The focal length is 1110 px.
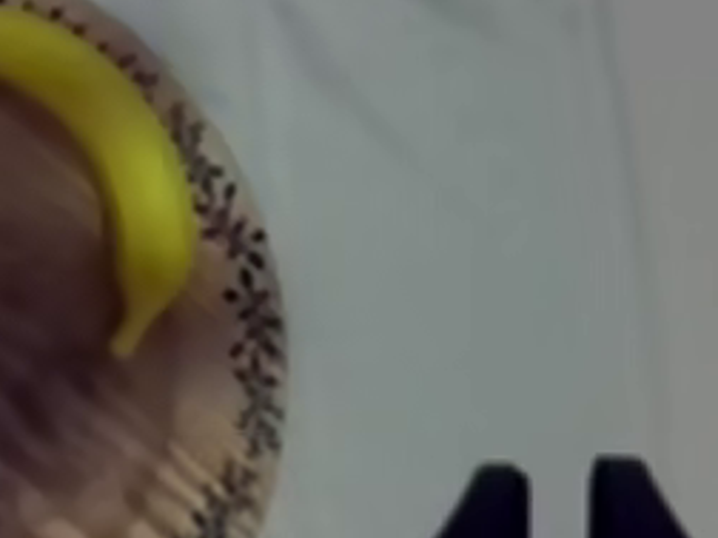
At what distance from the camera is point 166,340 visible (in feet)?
1.458

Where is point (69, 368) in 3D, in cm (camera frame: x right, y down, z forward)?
(-11.5, 3.9, 42.7)

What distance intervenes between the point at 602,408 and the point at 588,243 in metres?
0.084

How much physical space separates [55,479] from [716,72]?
367mm

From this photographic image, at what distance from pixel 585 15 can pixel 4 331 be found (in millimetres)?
334

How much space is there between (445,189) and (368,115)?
0.051 meters

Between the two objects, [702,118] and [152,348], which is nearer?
[152,348]

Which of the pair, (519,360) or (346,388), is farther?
(519,360)

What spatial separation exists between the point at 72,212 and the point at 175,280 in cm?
5.1

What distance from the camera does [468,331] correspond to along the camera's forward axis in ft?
1.684

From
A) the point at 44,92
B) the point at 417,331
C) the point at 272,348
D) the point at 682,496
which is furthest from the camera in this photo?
the point at 682,496

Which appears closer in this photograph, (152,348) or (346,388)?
(152,348)

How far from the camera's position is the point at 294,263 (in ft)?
1.566

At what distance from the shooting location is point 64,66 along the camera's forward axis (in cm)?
41.5

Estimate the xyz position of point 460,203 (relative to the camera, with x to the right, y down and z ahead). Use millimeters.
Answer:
(47, -31, 517)

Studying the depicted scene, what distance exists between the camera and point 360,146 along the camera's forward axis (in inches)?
19.53

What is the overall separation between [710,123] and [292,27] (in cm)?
21.6

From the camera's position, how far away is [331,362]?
48.1 cm

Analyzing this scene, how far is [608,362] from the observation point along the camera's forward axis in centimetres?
54.9

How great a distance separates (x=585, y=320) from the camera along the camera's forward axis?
54.4cm

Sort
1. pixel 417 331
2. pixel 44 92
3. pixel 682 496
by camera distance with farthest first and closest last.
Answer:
pixel 682 496 > pixel 417 331 > pixel 44 92

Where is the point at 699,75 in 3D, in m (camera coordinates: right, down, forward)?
(0.172, -0.099, 0.539)

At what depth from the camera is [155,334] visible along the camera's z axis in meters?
0.443
